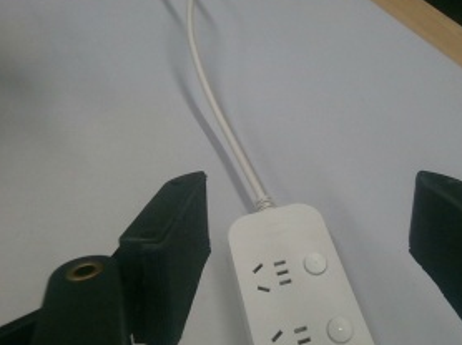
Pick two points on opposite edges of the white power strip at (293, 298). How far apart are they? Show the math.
True span ≈ 6.4 cm
Opposite edges: (245, 310), (348, 285)
Span in the image = √((348 − 245)² + (310 − 285)²) = 106 px
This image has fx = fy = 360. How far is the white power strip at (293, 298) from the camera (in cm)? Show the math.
Depth = focal length × true span / span in the image = 360 × 6.4 / 106 = 21.7 cm
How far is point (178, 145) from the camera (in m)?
0.312
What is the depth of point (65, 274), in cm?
6.3
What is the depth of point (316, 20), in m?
0.427
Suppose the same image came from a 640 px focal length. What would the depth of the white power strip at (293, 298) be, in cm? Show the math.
Depth = focal length × true span / span in the image = 640 × 6.4 / 106 = 38.6 cm
